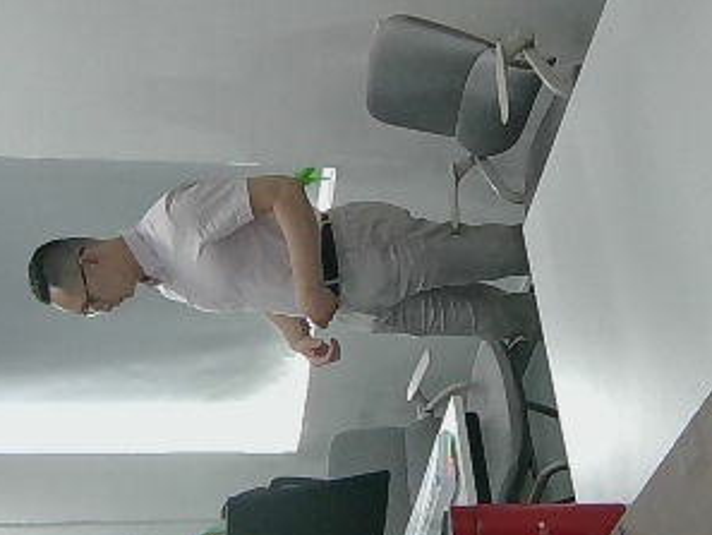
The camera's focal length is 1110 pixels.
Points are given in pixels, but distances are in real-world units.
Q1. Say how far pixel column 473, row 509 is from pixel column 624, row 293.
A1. 33 cm

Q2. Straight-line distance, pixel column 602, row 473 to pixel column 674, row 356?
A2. 28 cm

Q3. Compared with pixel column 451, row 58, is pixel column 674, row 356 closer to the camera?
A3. yes

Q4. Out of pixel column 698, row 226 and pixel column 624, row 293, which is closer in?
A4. pixel column 698, row 226

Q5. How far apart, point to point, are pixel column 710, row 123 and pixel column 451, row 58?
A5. 156 cm

